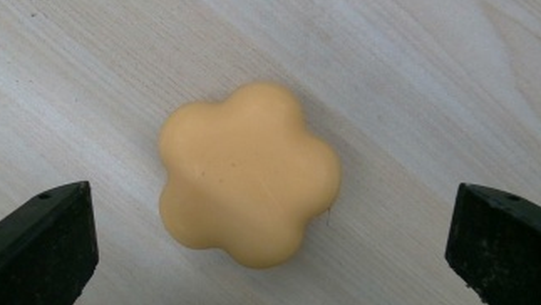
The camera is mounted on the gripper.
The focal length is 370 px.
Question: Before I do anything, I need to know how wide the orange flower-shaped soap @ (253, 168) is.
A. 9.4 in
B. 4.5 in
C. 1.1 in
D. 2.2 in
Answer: D

